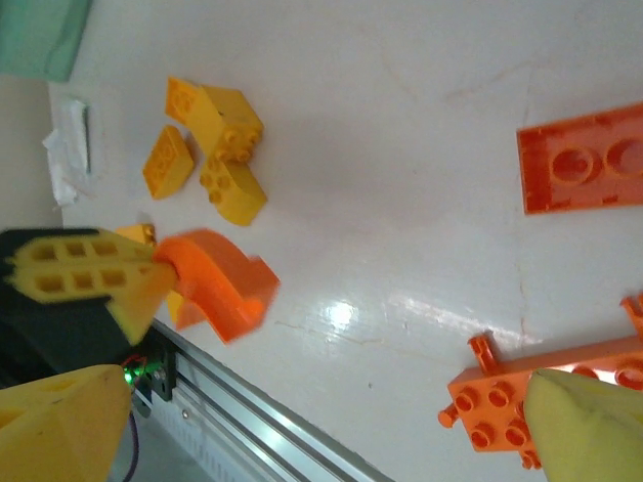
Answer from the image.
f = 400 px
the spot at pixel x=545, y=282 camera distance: 16.6 centimetres
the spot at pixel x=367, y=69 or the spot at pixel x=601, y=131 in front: the spot at pixel x=601, y=131
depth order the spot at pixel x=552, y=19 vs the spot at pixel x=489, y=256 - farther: the spot at pixel x=489, y=256
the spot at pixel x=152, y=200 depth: 40.4 centimetres
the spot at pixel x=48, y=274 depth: 16.7 centimetres
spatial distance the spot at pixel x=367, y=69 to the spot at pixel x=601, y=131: 11.9 centimetres
